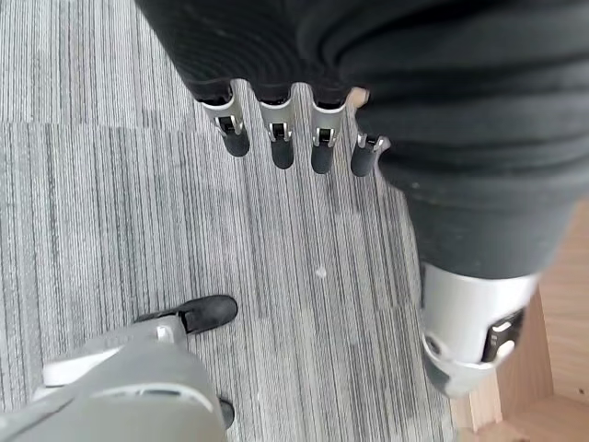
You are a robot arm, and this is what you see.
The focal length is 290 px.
Q1. Determine whether pixel (51, 261) is positioned at a distance of less than 300 millimetres from the camera.
A1. No

Q2. How far back from the lens is pixel (248, 322), in mm?
A2. 600 millimetres

Q3. pixel (71, 232) further from lens than pixel (283, 351)
A3. No

Q4. Checking: how far is pixel (398, 320) from my camera right now, in mm?
A4. 725 millimetres

Q5. How far away does pixel (230, 141) sit from the point where this was shot, in mm?
A5. 155 millimetres

